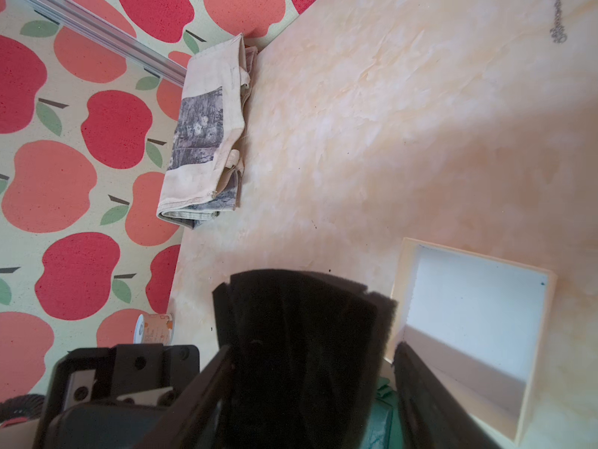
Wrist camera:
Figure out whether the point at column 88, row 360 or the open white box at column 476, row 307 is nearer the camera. the point at column 88, row 360
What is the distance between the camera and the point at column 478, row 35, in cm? around 20.0cm
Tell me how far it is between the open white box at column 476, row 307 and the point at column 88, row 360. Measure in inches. around 8.9in
